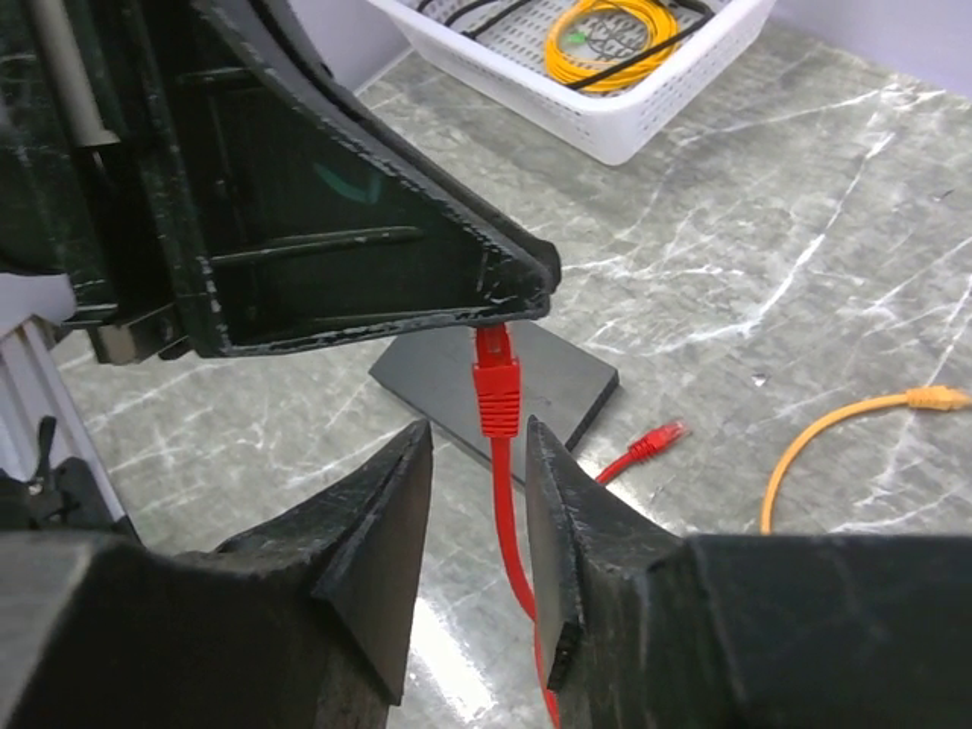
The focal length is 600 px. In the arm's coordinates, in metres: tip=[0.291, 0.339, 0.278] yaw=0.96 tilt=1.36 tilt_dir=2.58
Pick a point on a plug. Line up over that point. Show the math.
Plug: at (495, 388)
Going straight down, the gripper lands at: (599, 579)
Error right in the picture ~ 0.003 m
Error up in the picture ~ 0.017 m
Picture right, in the arm's axes = (cos(yaw), sin(yaw)) = (cos(0.96), sin(0.96)) = (0.574, 0.819)
Picture up, in the arm's axes = (-sin(yaw), cos(yaw)) = (-0.819, 0.574)
Move = error right * picture right + error up * picture up = 0.003 * (0.574, 0.819) + 0.017 * (-0.819, 0.574) = (-0.012, 0.012) m
Goal = tip + move = (0.291, 0.339) + (-0.012, 0.012) = (0.279, 0.351) m
Length of the move = sqrt((-0.012)**2 + 0.012**2) = 0.017 m
Lined up before the move (within 0.02 m)? 0.017 < 0.02, so yes
